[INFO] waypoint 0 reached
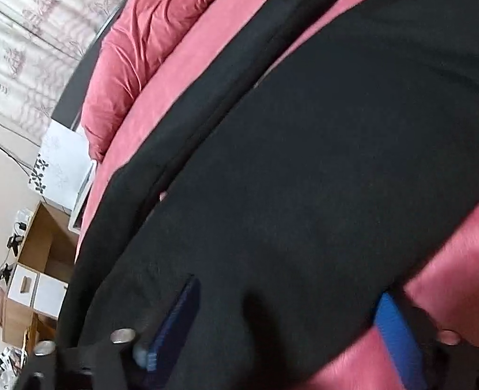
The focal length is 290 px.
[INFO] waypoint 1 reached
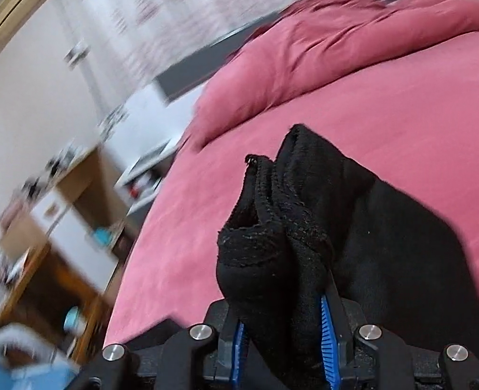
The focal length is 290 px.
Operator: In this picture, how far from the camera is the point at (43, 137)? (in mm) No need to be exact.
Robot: 1992 millimeters
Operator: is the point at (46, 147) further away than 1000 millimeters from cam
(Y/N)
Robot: Y
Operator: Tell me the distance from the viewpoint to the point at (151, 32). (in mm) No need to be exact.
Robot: 1649 millimeters
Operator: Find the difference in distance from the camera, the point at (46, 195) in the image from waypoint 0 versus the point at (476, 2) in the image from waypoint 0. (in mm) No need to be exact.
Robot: 1669 millimeters
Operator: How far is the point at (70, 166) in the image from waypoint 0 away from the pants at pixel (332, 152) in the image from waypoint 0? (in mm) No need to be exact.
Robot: 2003 millimeters
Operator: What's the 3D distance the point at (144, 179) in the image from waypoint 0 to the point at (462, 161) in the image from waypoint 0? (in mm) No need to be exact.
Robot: 259 millimeters
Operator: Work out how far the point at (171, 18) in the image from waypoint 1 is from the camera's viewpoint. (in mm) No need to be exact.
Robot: 1602 millimeters
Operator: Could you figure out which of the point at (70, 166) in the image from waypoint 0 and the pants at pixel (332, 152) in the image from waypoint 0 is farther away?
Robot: The point at (70, 166) in the image from waypoint 0
